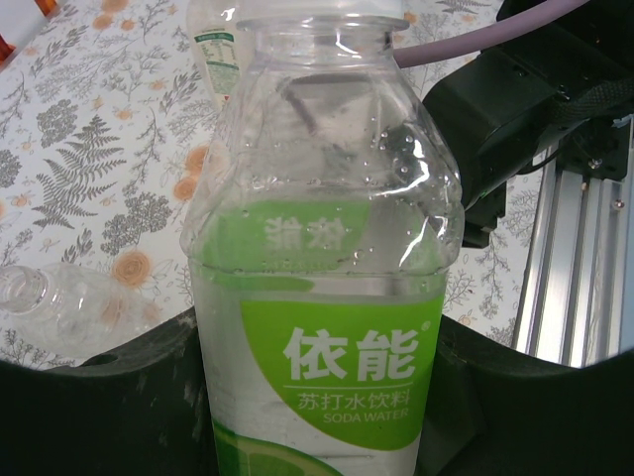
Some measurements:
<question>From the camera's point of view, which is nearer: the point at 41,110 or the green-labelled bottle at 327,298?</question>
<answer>green-labelled bottle at 327,298</answer>
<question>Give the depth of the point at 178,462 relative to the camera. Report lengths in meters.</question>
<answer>0.079</answer>
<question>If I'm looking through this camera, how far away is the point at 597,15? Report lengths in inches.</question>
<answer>6.7</answer>
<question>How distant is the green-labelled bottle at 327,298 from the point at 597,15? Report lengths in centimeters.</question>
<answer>19.4</answer>
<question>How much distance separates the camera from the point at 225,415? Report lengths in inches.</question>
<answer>3.3</answer>
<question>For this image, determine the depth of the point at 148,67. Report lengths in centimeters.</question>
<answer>51.8</answer>
